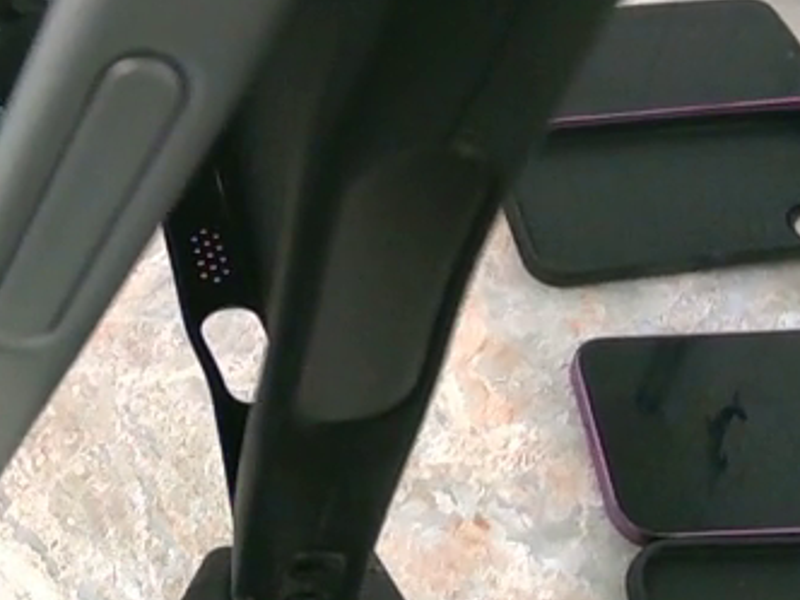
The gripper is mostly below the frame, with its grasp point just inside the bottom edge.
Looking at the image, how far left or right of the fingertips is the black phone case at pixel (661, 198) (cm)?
right by 14.4 cm
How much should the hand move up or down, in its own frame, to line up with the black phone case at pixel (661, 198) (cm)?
down by 6.6 cm
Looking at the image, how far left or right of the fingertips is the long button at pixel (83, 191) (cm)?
left by 1.4 cm
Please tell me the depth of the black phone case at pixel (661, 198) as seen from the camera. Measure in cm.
36.0 cm
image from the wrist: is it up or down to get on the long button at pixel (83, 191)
up
